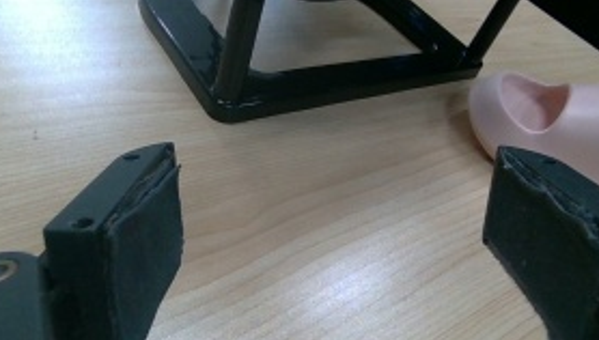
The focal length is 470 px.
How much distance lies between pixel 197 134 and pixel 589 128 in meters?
0.24

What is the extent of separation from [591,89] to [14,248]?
0.35 metres

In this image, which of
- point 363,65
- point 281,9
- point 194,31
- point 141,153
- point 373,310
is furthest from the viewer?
point 281,9

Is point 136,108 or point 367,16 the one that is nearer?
point 136,108

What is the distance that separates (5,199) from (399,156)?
220mm

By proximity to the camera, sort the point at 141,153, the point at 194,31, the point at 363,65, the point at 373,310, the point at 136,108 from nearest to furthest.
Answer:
the point at 141,153, the point at 373,310, the point at 136,108, the point at 194,31, the point at 363,65

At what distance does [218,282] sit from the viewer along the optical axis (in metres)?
0.20

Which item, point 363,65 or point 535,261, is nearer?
point 535,261

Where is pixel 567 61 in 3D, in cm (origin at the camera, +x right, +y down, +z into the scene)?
(29.8, -12.1, 51.8)

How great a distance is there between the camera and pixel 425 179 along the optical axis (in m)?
0.30

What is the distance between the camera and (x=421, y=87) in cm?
37.7

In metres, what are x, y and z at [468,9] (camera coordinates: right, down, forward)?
(0.193, -0.183, 0.537)

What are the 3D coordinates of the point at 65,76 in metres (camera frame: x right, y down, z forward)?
(-0.133, -0.053, 0.266)

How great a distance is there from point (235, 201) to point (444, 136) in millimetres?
175

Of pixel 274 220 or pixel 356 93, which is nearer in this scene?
pixel 274 220

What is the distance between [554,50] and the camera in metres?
0.53

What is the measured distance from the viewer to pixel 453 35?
472mm

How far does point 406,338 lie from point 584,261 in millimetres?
148

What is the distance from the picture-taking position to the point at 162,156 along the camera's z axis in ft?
0.33

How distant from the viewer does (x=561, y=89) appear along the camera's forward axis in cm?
33.8

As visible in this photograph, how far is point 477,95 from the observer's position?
1.082 ft

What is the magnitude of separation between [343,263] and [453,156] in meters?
0.14

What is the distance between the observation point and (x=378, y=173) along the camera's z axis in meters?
0.29
